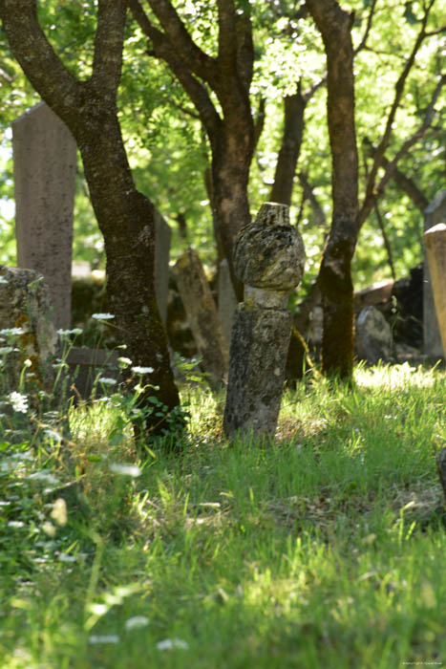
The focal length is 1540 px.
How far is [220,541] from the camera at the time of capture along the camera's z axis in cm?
809

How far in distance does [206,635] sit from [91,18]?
16.9m

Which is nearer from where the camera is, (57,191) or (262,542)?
(262,542)

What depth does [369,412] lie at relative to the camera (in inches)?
516

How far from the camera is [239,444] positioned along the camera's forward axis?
452 inches

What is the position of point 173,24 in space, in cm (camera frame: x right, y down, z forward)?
(-52, -323, 1602)

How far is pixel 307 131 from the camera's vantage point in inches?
1391

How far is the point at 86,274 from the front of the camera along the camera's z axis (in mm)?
26344

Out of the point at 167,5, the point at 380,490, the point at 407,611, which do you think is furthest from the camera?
the point at 167,5

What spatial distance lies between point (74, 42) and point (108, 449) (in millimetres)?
13954

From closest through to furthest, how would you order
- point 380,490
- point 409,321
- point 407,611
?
point 407,611 → point 380,490 → point 409,321

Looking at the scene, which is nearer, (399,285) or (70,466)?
(70,466)

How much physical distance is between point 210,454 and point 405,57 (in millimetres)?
20448

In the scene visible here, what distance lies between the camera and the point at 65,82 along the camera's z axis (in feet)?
40.3

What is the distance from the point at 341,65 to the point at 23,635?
1123 centimetres

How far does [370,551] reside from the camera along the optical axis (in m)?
7.30

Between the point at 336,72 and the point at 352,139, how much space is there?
74cm

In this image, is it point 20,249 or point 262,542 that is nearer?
point 262,542

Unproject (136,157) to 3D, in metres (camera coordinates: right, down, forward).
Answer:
(-1.93, -3.94, 34.16)

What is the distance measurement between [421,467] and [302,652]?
15.9 ft

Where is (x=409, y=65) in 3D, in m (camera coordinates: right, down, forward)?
(2.64, -3.81, 21.80)

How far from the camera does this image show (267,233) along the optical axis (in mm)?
11992

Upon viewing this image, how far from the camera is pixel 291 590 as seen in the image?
6.76 m
